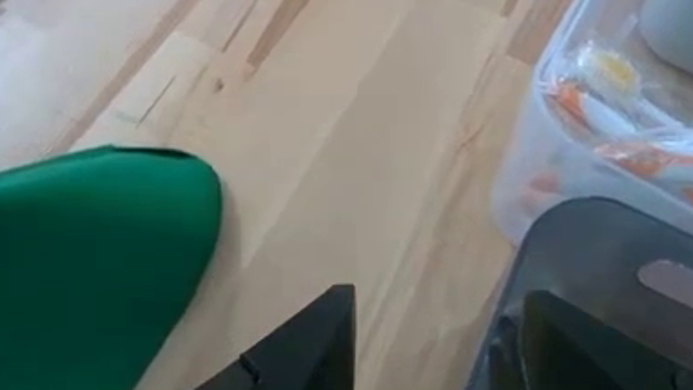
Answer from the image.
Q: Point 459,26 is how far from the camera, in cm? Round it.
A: 29 centimetres.
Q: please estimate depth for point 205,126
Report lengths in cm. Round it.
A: 26 centimetres.
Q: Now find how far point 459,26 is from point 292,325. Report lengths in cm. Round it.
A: 24 centimetres.
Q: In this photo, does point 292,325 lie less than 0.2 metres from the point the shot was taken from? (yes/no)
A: Yes.
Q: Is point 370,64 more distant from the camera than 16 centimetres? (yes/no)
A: Yes.
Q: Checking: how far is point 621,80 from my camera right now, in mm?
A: 259 millimetres.
